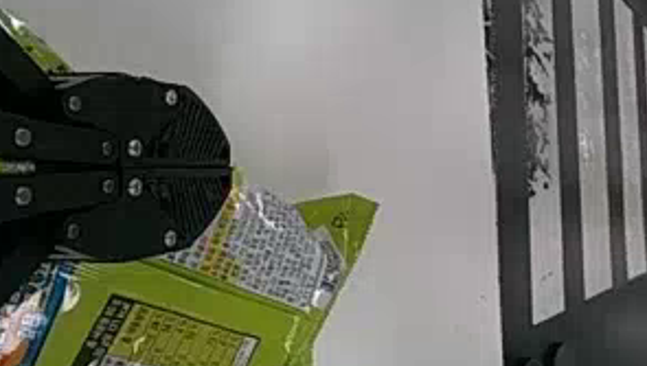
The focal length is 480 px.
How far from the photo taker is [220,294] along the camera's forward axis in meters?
0.224

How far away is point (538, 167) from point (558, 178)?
0.266 meters

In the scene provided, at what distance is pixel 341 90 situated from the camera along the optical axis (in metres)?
0.370

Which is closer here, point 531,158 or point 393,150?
point 393,150

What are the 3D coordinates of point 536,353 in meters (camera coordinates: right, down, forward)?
(1.028, 0.829, 2.222)

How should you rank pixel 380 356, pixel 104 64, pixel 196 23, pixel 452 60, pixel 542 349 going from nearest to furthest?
pixel 104 64
pixel 196 23
pixel 380 356
pixel 452 60
pixel 542 349

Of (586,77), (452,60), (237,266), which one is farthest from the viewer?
(586,77)

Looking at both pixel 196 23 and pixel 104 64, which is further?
pixel 196 23

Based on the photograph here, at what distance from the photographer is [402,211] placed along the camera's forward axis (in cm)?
41.3

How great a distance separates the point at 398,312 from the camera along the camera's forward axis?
1.320 feet

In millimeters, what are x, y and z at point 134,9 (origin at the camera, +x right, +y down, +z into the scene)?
(-102, -95, 268)

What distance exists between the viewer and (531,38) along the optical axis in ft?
7.670

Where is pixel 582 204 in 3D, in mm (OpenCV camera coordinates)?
(1565, 136, 2725)

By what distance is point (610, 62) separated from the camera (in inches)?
128.13

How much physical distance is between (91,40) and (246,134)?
0.328ft

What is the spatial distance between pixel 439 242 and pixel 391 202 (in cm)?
8.0

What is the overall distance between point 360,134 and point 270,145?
88 millimetres

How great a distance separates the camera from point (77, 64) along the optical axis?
0.818 feet

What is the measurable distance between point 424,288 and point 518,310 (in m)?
1.940

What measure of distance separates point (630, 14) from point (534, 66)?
219.6 cm

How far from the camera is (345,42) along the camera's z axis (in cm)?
37.5

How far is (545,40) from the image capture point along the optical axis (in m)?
2.456

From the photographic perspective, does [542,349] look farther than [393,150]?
Yes
